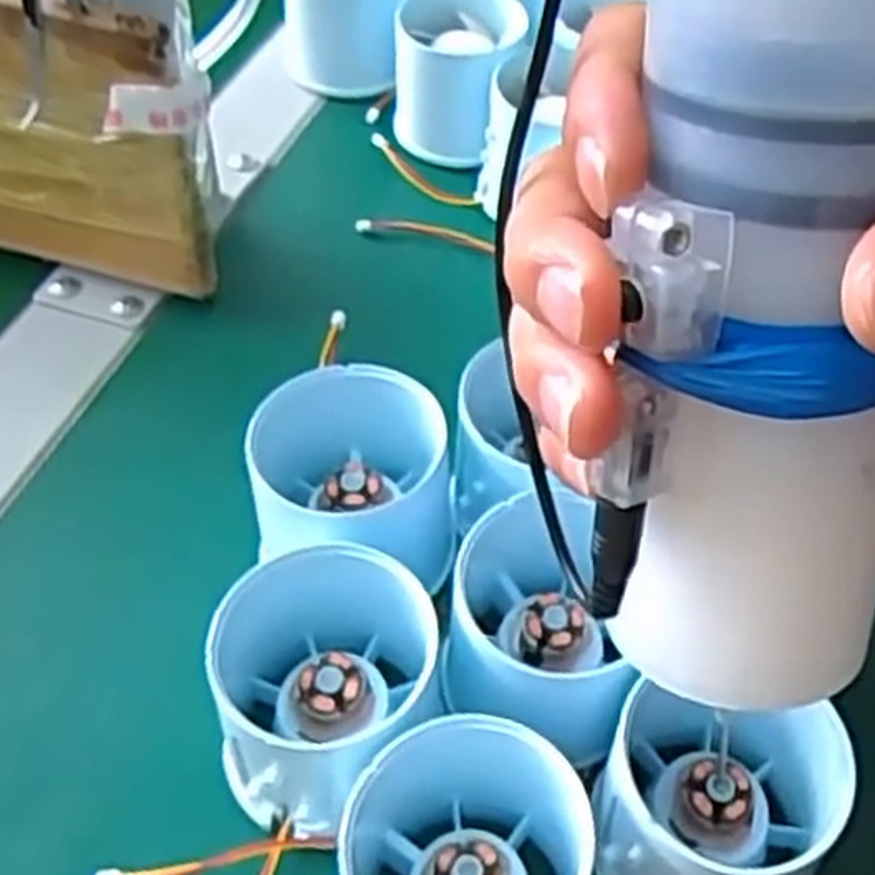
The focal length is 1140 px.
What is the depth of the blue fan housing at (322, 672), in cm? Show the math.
Opposite edges: (322, 546), (322, 836)
Actual size ≈ 7.1 cm
Size in the image = 836 - 546 = 290 px
Depth = focal length · actual size / size in the image = 1140 · 7.1 / 290 = 27.9 cm
